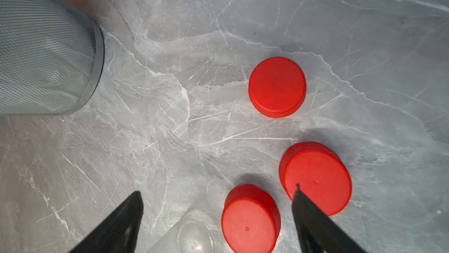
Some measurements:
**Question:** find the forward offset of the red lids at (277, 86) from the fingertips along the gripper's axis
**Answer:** 130 mm

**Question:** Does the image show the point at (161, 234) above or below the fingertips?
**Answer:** below

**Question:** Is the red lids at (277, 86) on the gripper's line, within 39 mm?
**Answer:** no

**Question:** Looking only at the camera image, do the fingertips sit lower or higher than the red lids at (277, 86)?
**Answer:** lower

